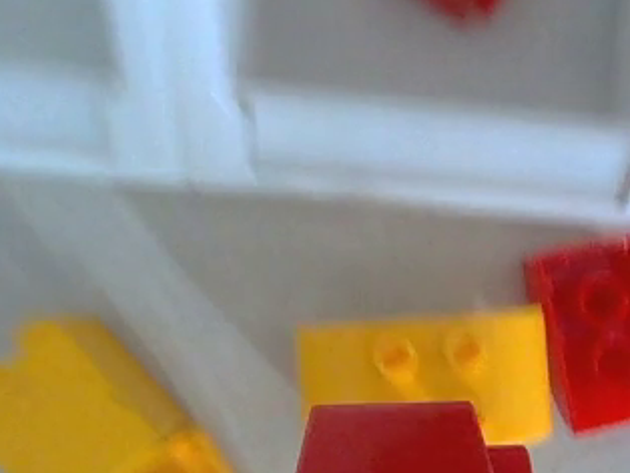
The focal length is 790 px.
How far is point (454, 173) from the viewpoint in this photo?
0.185 meters

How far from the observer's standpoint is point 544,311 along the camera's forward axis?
0.196 m

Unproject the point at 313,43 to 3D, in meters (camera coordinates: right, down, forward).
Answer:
(0.000, -0.054, 0.223)

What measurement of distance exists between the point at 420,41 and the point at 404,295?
0.072 meters

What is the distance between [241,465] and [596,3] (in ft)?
0.544

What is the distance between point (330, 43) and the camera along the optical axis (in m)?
0.223

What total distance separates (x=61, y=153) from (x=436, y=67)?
0.101 meters

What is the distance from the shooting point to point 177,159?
0.190 metres

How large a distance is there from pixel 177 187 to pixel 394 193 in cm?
6.6

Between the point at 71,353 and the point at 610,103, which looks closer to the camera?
the point at 71,353

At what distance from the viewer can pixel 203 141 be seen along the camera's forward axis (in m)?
0.184

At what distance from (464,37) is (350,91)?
36 mm

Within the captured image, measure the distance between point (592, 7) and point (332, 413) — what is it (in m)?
0.182

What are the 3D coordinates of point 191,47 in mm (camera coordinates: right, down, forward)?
(-25, -38, 166)

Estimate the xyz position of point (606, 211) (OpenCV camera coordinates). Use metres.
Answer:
(0.072, -0.006, 0.188)

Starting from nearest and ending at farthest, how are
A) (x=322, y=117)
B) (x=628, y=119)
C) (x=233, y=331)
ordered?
1. (x=322, y=117)
2. (x=628, y=119)
3. (x=233, y=331)

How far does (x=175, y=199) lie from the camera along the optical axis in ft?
0.737

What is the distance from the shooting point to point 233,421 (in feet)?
0.718

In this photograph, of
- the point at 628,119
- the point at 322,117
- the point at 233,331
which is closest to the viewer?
the point at 322,117

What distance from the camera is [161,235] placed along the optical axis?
0.224m

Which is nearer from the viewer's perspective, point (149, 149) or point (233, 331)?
point (149, 149)

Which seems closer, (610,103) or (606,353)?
(606,353)

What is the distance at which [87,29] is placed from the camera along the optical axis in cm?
22.9
